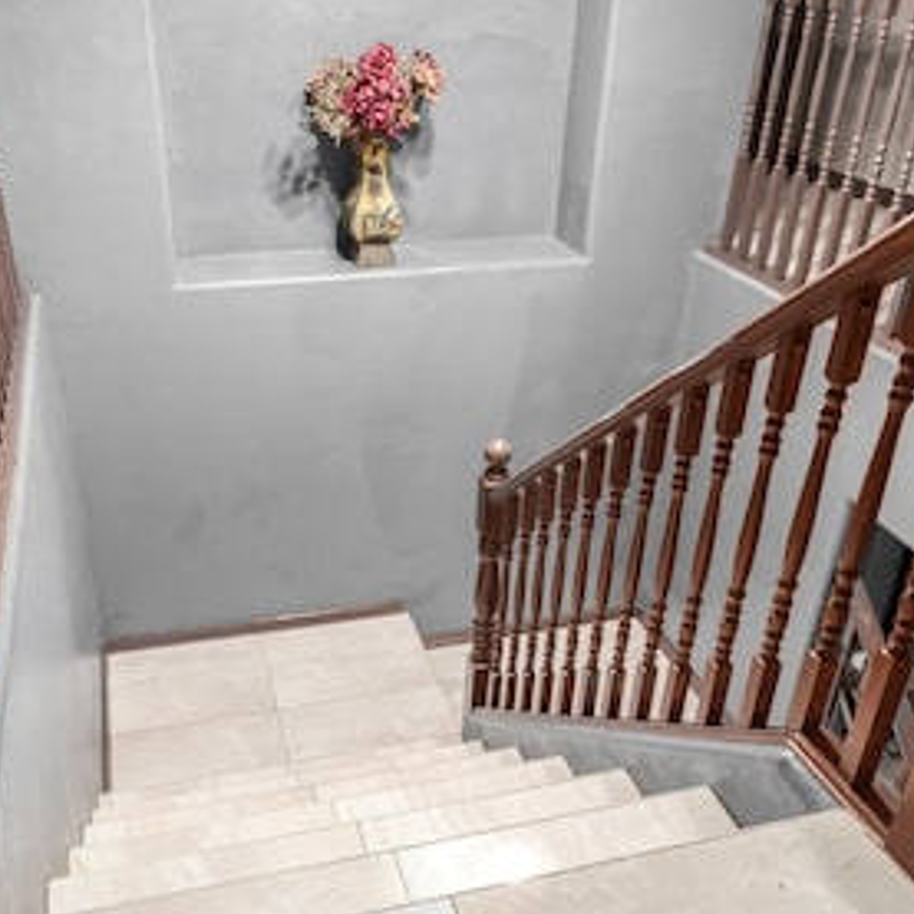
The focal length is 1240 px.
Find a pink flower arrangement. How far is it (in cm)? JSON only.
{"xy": [371, 94], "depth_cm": 322.2}
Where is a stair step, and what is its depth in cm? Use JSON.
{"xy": [354, 889], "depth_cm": 158.3}
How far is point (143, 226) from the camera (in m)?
3.171
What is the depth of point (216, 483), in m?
3.648
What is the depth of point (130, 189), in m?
3.110
